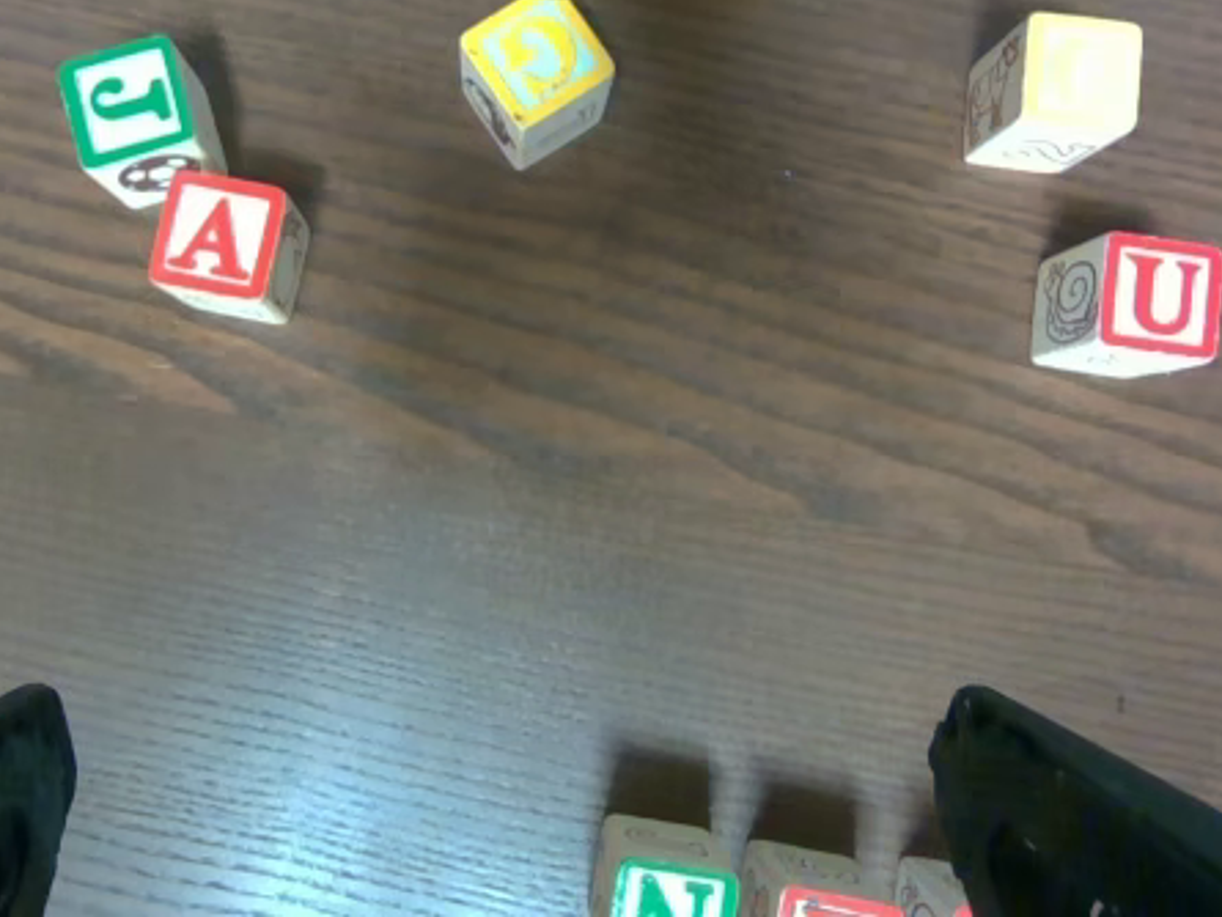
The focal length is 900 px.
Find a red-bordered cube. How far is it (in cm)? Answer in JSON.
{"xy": [234, 234], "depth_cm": 22.3}
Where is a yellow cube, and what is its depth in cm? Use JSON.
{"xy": [1058, 78], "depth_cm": 22.7}
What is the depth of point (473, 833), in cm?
24.1
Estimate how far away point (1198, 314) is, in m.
0.22
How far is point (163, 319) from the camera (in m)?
0.25
